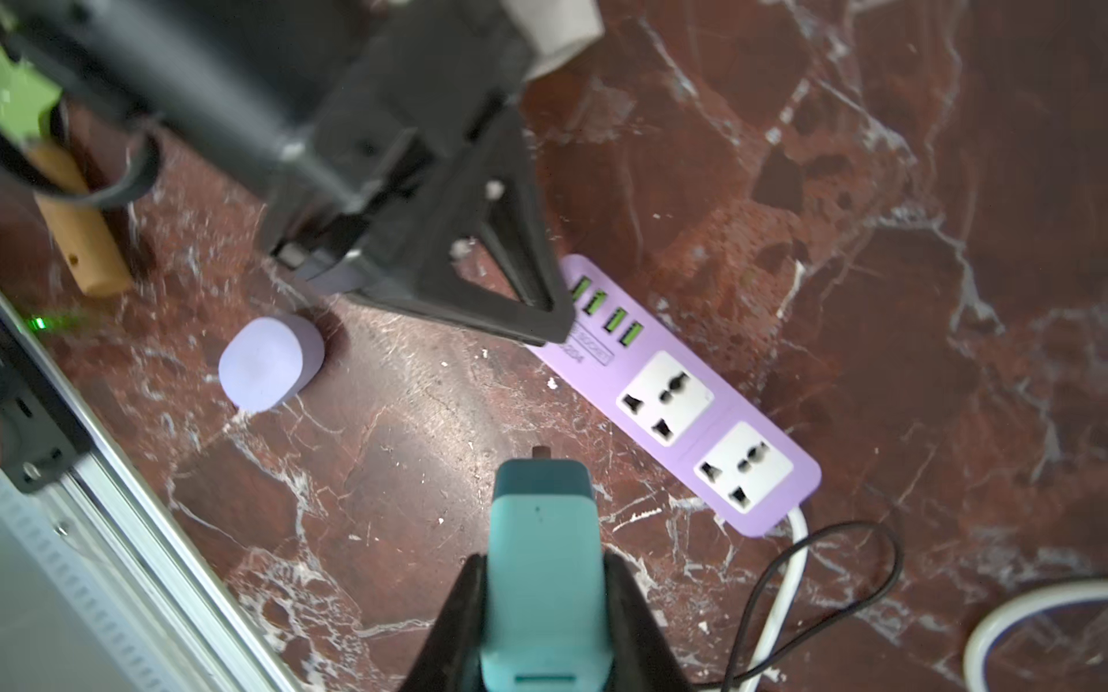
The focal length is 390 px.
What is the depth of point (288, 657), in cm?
29.3
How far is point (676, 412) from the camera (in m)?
0.187
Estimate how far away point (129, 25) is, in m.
0.073
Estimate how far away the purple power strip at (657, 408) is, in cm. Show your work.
Physical size ≈ 4.8 cm
Edges: (632, 438), (700, 360)
Apparent size = √((700 - 632)² + (438 - 360)²) = 103 px
Depth = focal length · physical size / apparent size = 390 · 4.8 / 103 = 18.2 cm
